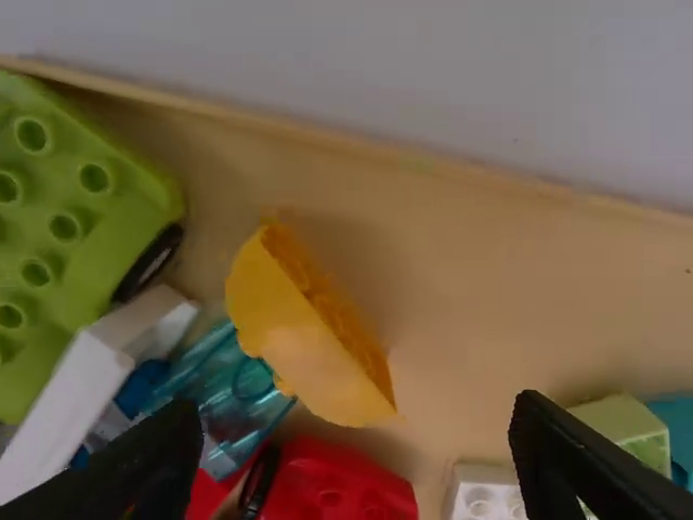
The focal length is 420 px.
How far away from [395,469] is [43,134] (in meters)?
0.17

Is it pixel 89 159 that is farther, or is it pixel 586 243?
pixel 586 243

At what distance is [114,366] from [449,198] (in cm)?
10.7

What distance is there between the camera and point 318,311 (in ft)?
0.38

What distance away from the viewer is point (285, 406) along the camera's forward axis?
136 millimetres

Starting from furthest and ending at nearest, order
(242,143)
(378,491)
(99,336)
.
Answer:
1. (378,491)
2. (242,143)
3. (99,336)

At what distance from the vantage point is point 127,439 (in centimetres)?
7.1

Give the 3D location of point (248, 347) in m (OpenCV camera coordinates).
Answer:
(-0.030, 0.023, 0.117)

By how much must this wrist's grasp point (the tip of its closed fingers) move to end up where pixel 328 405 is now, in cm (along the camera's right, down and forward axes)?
(-0.8, 0.6, 2.7)

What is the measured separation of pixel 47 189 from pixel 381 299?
102 mm

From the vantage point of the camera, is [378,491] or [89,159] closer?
[89,159]

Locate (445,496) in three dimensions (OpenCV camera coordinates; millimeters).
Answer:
(38, 97, 176)

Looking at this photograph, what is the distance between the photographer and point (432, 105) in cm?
12.7

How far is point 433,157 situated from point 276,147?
0.05 metres

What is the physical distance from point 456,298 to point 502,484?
0.08 meters

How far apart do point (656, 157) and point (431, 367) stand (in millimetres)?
102

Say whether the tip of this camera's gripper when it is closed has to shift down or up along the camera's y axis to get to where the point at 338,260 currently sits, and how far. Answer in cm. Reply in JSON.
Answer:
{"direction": "up", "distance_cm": 3.6}

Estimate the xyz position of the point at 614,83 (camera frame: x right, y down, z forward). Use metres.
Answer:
(0.078, -0.054, 0.126)

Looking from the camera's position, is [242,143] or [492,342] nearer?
[242,143]

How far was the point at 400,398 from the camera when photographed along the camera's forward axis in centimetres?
16.0

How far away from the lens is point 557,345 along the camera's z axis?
0.15 m

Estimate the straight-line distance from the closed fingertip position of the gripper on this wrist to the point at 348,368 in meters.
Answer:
0.02

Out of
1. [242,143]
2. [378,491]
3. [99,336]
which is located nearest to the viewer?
[99,336]

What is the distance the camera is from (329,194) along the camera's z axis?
0.14 metres

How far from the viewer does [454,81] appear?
0.410 ft

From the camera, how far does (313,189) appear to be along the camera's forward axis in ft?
0.44

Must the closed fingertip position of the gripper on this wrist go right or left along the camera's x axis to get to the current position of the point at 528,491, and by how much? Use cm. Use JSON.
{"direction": "right", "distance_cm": 3.6}
